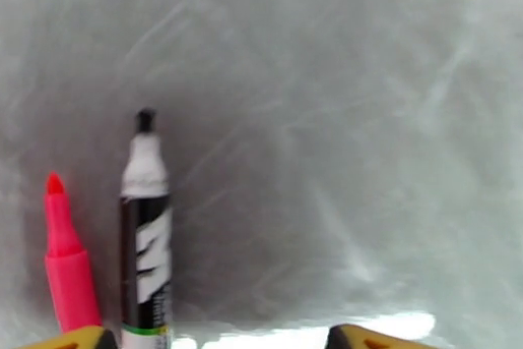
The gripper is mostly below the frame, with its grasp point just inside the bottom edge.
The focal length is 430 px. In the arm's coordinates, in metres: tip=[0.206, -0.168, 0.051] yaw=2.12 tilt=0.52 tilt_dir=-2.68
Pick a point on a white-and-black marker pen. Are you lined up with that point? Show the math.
White-and-black marker pen: pixel (147, 243)
Spot straight below the gripper: (222, 285)
Gap right in the image ~ -0.023 m
Gap up in the image ~ 0.018 m
Image right, in the arm's axes = (cos(yaw), sin(yaw)) = (cos(2.12), sin(2.12)) = (-0.522, 0.853)
Image up, in the arm's axes = (-sin(yaw), cos(yaw)) = (-0.853, -0.522)
Move = gap right * image right + gap up * image up = -0.023 * (-0.522, 0.853) + 0.018 * (-0.853, -0.522) = (-0.003, -0.029) m
New position = tip + move = (0.206, -0.168) + (-0.003, -0.029) = (0.203, -0.197) m
Length of the move = sqrt((-0.003)**2 + (-0.029)**2) = 0.029 m
Lined up (within 0.02 m)? 0.029 >= 0.02, so no
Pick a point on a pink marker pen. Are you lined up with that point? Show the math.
Pink marker pen: pixel (68, 264)
Spot straight below the gripper: (222, 285)
Gap right in the image ~ -0.049 m
Gap up in the image ~ 0.010 m
Image right, in the arm's axes = (cos(yaw), sin(yaw)) = (cos(2.12), sin(2.12)) = (-0.522, 0.853)
Image up, in the arm's axes = (-sin(yaw), cos(yaw)) = (-0.853, -0.522)
Move = gap right * image right + gap up * image up = -0.049 * (-0.522, 0.853) + 0.010 * (-0.853, -0.522) = (0.017, -0.047) m
New position = tip + move = (0.206, -0.168) + (0.017, -0.047) = (0.223, -0.215) m
Length of the move = sqrt(0.017**2 + (-0.047)**2) = 0.050 m
Lined up (within 0.02 m)? 0.050 >= 0.02, so no
